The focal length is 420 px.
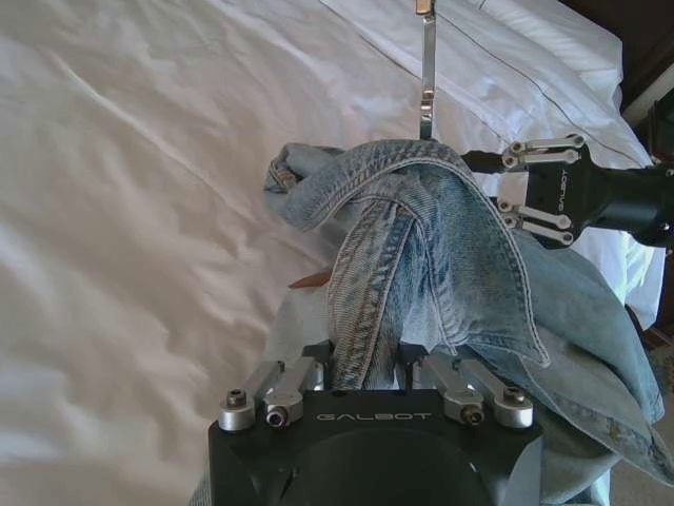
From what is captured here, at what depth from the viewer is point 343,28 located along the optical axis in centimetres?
86.1

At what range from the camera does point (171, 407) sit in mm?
349

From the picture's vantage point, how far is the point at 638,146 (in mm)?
1030

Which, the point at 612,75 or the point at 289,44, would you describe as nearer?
the point at 289,44

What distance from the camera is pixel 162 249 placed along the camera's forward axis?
43.0 centimetres

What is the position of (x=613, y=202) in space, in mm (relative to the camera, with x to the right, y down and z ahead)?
(212, -43, 319)

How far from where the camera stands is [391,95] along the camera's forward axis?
0.786 m

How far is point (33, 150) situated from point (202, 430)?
341mm

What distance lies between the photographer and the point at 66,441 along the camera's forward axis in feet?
1.009

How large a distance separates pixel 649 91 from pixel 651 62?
0.325 ft

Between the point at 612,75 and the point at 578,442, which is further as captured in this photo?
the point at 612,75

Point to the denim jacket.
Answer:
(442, 242)

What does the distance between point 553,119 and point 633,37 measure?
973 mm

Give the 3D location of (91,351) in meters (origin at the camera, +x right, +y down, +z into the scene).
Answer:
(-0.210, 0.079, 0.349)

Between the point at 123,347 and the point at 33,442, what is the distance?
90 millimetres

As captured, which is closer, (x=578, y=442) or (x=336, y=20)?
(x=578, y=442)

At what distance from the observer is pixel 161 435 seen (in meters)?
0.334

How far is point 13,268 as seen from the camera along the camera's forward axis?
360mm
